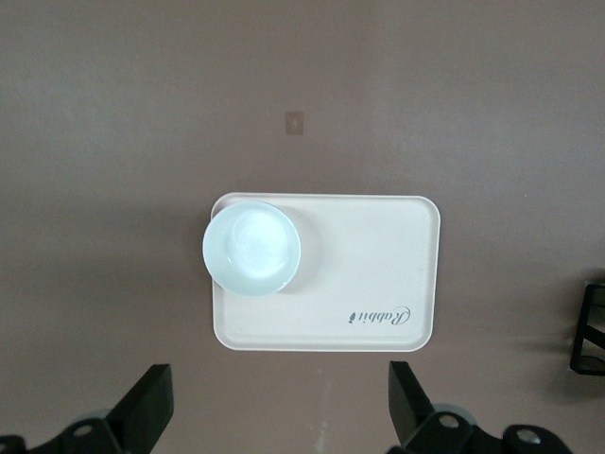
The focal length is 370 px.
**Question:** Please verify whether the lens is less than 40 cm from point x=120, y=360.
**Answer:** no

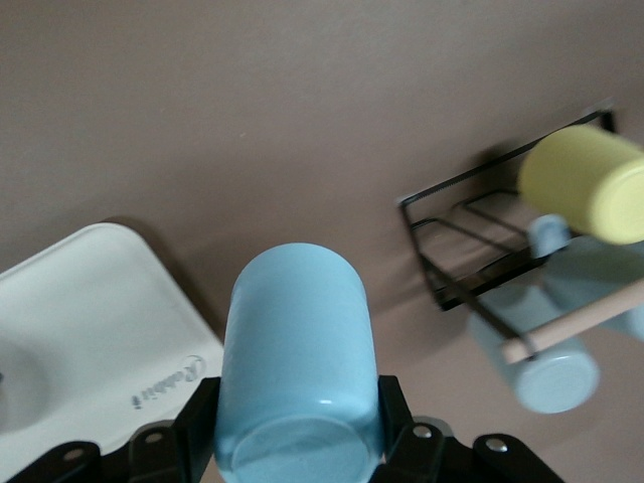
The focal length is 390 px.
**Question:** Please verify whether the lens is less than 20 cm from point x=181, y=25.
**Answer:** no

